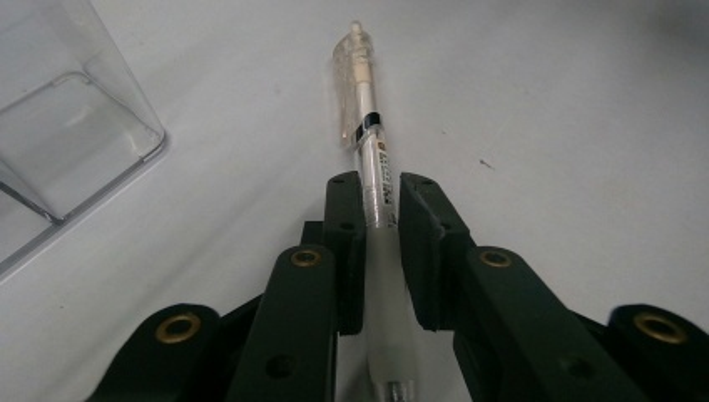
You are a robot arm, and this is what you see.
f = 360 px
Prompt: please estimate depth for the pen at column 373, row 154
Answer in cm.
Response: The camera is 11.0 centimeters from the pen at column 373, row 154.

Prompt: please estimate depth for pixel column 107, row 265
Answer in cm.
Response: The camera is 10.5 centimeters from pixel column 107, row 265.

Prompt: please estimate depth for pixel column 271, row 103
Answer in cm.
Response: The camera is 14.0 centimeters from pixel column 271, row 103.

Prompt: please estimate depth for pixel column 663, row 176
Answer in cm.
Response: The camera is 13.4 centimeters from pixel column 663, row 176.

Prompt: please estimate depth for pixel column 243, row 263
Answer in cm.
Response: The camera is 10.8 centimeters from pixel column 243, row 263.

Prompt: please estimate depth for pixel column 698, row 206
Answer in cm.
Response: The camera is 12.8 centimeters from pixel column 698, row 206.

